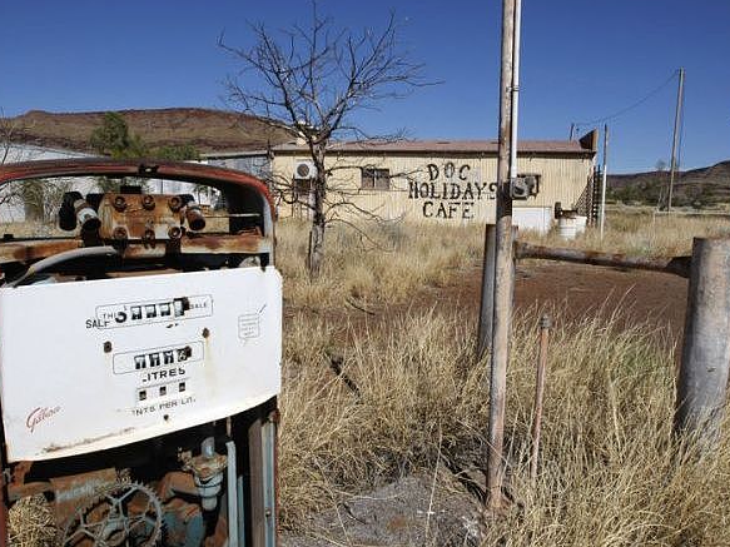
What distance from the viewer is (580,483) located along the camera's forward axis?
7.08 ft

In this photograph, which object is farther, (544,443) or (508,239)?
(544,443)

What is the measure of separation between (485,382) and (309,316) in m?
3.66

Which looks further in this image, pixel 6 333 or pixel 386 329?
pixel 386 329

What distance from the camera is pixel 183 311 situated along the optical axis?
5.12 feet

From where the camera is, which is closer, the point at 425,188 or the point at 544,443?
the point at 544,443

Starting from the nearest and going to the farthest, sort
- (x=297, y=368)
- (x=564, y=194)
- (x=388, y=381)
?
(x=388, y=381) < (x=297, y=368) < (x=564, y=194)

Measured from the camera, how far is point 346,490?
8.73 ft

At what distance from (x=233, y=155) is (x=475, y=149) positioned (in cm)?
1105

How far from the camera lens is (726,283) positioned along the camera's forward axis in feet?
6.73

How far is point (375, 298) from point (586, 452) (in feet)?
17.3

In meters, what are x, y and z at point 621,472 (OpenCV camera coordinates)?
(0.90, 0.70, 2.04)

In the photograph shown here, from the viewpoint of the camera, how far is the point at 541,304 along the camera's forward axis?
25.3 feet

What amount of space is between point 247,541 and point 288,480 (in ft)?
1.56

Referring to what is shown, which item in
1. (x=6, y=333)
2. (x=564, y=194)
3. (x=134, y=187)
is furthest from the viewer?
(x=564, y=194)

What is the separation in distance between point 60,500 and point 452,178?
20.3 metres

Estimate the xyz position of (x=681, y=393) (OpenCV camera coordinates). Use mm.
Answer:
(1204, 458, 2224)

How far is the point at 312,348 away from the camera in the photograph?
15.2 feet

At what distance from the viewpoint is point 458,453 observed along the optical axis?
2944 millimetres

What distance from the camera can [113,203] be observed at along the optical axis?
4.96ft

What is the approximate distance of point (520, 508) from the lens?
2.32m

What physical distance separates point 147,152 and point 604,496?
37.1 meters

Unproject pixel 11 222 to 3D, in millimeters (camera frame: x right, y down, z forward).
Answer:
(-15097, -2195, 23768)
